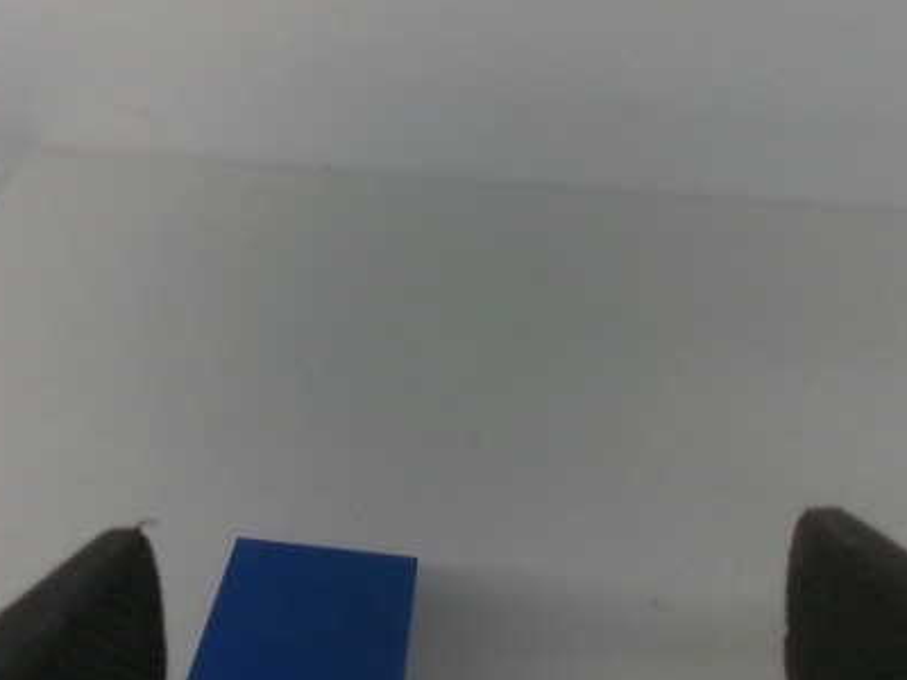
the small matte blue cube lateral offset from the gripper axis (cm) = left 3.8
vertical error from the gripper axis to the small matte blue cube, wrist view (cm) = down 9.6
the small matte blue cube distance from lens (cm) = 25.7
